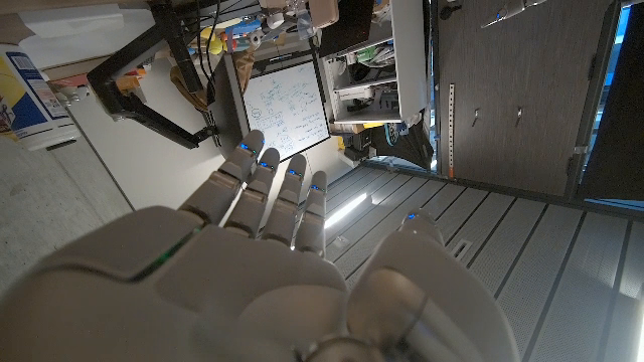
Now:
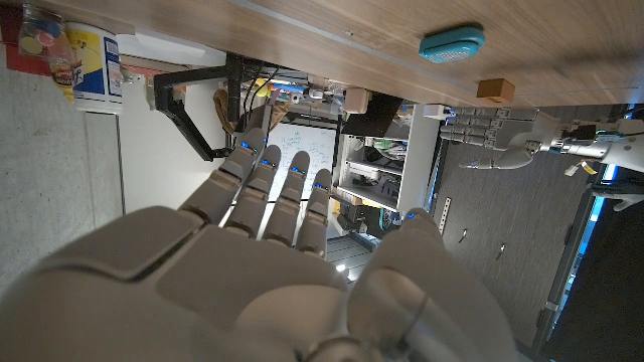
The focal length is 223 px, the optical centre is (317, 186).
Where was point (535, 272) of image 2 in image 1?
[559, 122]
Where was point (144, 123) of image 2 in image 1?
[118, 136]
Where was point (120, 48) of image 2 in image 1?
[34, 60]
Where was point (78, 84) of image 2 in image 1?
[14, 122]
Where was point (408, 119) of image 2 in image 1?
[386, 12]
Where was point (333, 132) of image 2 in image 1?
[310, 64]
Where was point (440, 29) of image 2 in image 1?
out of view
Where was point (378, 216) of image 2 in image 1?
[384, 134]
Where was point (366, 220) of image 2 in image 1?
[373, 143]
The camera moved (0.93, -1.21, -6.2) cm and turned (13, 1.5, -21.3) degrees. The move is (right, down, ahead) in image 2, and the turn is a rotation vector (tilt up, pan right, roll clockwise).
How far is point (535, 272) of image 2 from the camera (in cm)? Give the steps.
Same point in image 1: (559, 122)
Lens distortion: small, but non-square pixels can throw off triangulation
Depth ~ 172.0 cm
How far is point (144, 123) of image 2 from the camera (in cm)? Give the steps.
Same point in image 1: (118, 136)
Lens distortion: small
With the camera's turn undone = (118, 136) rotated by (-13, -1.5, 21.3) degrees = (141, 119)
Parallax in y = 119 - 123 = -4 px, too small to triangulate
Depth ~ 197.6 cm
